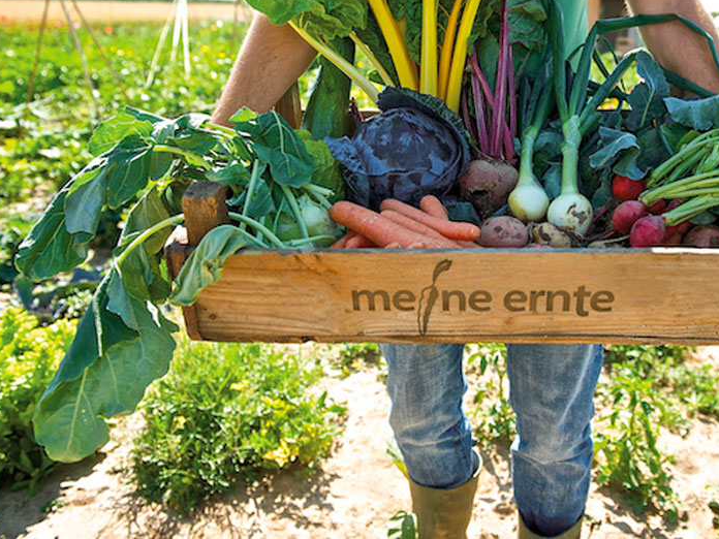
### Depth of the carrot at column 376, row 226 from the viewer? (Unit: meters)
0.769 m.

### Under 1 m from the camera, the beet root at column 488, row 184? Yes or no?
Yes.

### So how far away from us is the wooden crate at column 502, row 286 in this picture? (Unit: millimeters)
700 mm.

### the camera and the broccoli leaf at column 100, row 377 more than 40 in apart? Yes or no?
No.

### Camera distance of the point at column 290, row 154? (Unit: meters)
0.767 m.

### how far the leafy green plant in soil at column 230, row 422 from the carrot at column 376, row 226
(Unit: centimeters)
71.8 cm.

